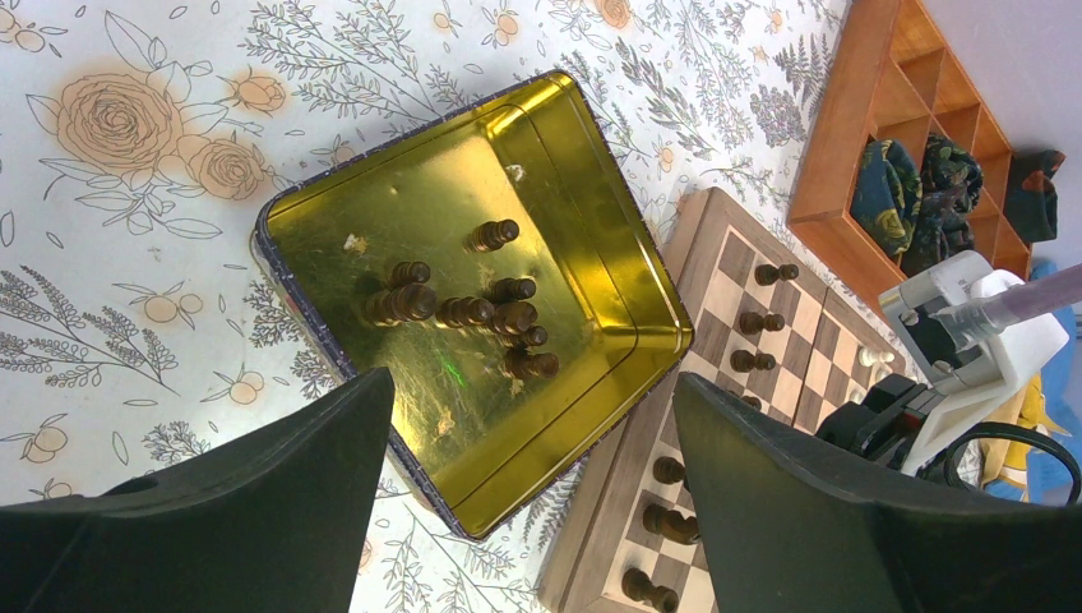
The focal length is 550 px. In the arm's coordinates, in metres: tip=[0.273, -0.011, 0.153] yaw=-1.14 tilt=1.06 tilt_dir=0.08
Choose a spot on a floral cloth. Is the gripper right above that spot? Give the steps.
Floral cloth: pixel (181, 102)
Going straight down, the gripper lands at: (386, 372)
Offset right in the image ≈ -0.091 m
Offset up in the image ≈ 0.116 m
Image right, in the arm's axes = (cos(yaw), sin(yaw)) = (cos(-1.14), sin(-1.14)) = (0.418, -0.909)
Image up, in the arm's axes = (-sin(yaw), cos(yaw)) = (0.909, 0.418)
Move = offset right × image right + offset up × image up = -0.091 × (0.418, -0.909) + 0.116 × (0.909, 0.418) = (0.067, 0.131) m
Target = tip + move = (0.273, -0.011) + (0.067, 0.131) = (0.340, 0.120) m
Length of the move = √(0.067² + 0.131²) = 0.147 m
Lined up (within 0.02 m)? 0.147 ≥ 0.02, so no
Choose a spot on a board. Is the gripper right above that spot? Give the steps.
Board: pixel (722, 243)
Going straight down, the gripper lands at: (386, 372)
Offset right in the image ≈ 0.221 m
Offset up in the image ≈ 0.086 m
Image right, in the arm's axes = (cos(yaw), sin(yaw)) = (cos(-1.14), sin(-1.14)) = (0.418, -0.909)
Image up, in the arm's axes = (-sin(yaw), cos(yaw)) = (0.909, 0.418)
Move = offset right × image right + offset up × image up = 0.221 × (0.418, -0.909) + 0.086 × (0.909, 0.418) = (0.171, -0.165) m
Target = tip + move = (0.273, -0.011) + (0.171, -0.165) = (0.444, -0.176) m
Length of the move = √(0.171² + (-0.165)²) = 0.238 m
Lined up (within 0.02 m)? 0.238 ≥ 0.02, so no
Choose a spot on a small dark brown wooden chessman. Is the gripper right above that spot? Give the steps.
Small dark brown wooden chessman: pixel (494, 233)
Going straight down, the gripper lands at: (386, 372)
Offset right in the image ≈ 0.050 m
Offset up in the image ≈ 0.073 m
Image right, in the arm's axes = (cos(yaw), sin(yaw)) = (cos(-1.14), sin(-1.14)) = (0.418, -0.909)
Image up, in the arm's axes = (-sin(yaw), cos(yaw)) = (0.909, 0.418)
Move = offset right × image right + offset up × image up = 0.050 × (0.418, -0.909) + 0.073 × (0.909, 0.418) = (0.087, -0.015) m
Target = tip + move = (0.273, -0.011) + (0.087, -0.015) = (0.360, -0.026) m
Length of the move = √(0.087² + (-0.015)²) = 0.088 m
Lined up (within 0.02 m)? 0.088 ≥ 0.02, so no
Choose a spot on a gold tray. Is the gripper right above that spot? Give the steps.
Gold tray: pixel (508, 162)
Going straight down, the gripper lands at: (386, 372)
Offset right in the image ≈ 0.064 m
Offset up in the image ≈ 0.117 m
Image right, in the arm's axes = (cos(yaw), sin(yaw)) = (cos(-1.14), sin(-1.14)) = (0.418, -0.909)
Image up, in the arm's axes = (-sin(yaw), cos(yaw)) = (0.909, 0.418)
Move = offset right × image right + offset up × image up = 0.064 × (0.418, -0.909) + 0.117 × (0.909, 0.418) = (0.133, -0.009) m
Target = tip + move = (0.273, -0.011) + (0.133, -0.009) = (0.406, -0.020) m
Length of the move = √(0.133² + (-0.009)²) = 0.133 m
Lined up (within 0.02 m)? 0.133 ≥ 0.02, so no
